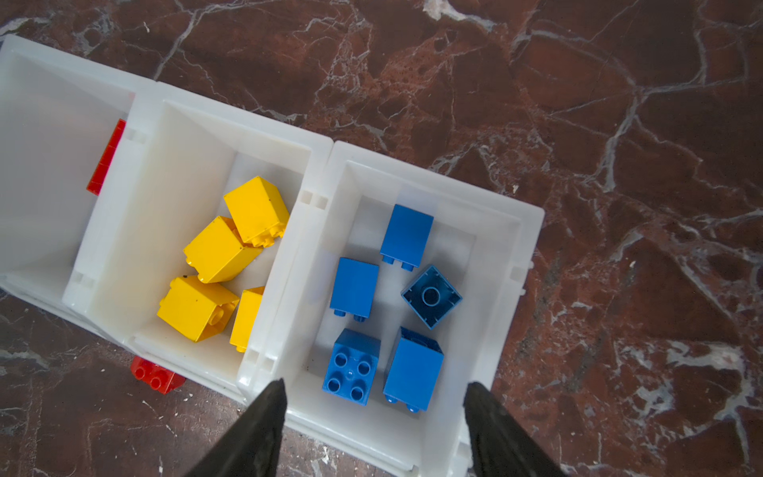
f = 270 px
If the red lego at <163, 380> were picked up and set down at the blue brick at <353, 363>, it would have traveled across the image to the right.
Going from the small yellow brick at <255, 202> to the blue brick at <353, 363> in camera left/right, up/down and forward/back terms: 7.5 cm right, 10.4 cm down and 2.2 cm back.
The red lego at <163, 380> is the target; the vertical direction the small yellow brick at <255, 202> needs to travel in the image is down.
